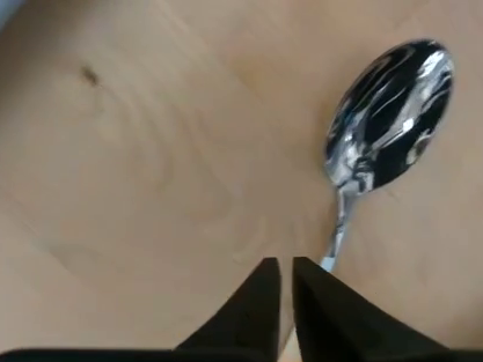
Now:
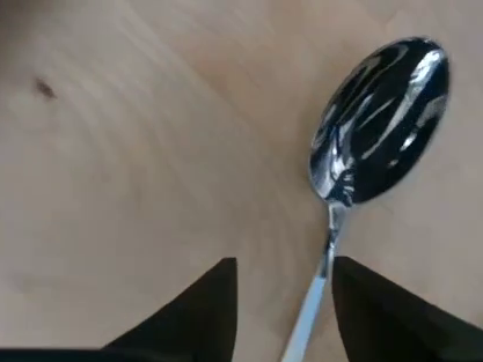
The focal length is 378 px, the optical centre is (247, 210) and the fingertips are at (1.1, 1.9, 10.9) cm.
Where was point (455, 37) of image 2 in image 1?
[462, 39]
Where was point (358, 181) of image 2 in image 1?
[370, 167]
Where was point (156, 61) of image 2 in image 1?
[191, 55]
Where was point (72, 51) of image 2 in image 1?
[117, 43]
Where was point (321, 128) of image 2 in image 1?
[337, 119]
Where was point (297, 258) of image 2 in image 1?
[309, 239]
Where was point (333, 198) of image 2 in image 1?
[345, 182]
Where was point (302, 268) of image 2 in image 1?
[313, 249]
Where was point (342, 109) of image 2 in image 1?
[356, 101]
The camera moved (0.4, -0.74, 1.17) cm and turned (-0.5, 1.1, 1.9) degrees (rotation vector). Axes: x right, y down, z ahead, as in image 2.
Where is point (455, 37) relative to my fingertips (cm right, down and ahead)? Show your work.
In image 1: (462, 39)
Lens distortion: small
Corrected for the turn = (462, 39) rotated by (0.5, -1.1, -1.9) degrees = (448, 30)
Shift in x = 448 − 455 = -7 px, too small to triangulate
Depth by eye ≈ 10.8 cm
Right of the camera = (x − centre x) × depth / focal length = (455 − 247) × 10.8 / 378 = 5.9 cm
Down from the camera = (y − centre y) × depth / focal length = (37 − 210) × 10.8 / 378 = -4.9 cm
From the fingertips = (right, down, depth) − fingertips = (5.9, -4.9, 10.8) − (1.1, 1.9, 10.9) = (4.8, -6.8, -0.1) cm
Is that point where the fingertips would close? no
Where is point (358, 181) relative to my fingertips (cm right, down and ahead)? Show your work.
In image 1: (370, 167)
Lens distortion: small
Corrected for the turn = (370, 167) rotated by (0.5, -1.1, -1.9) degrees = (361, 160)
Shift in y = 160 − 181 = -21 px
Pixels from centre = 160 − 210 = -50 px
Depth = (focal length × move down − pixels from centre × move ahead) / shift = (378 × (-0.74) − (-50) × 1.17) / (-21) = (-279.72 − (-58.5)) / (-21) = -221.22 / (-21) = 10.5 cm
Right of the camera = (x − centre x) × depth / focal length = (358 − 247) × 10.5 / 378 = 3.1 cm
Down from the camera = (y − centre y) × depth / focal length = (181 − 210) × 10.5 / 378 = -0.8 cm
From the fingertips = (right, down, depth) − fingertips = (3.1, -0.8, 10.5) − (1.1, 1.9, 10.9) = (2.0, -2.7, -0.4) cm
Is that point where the fingertips would close? no
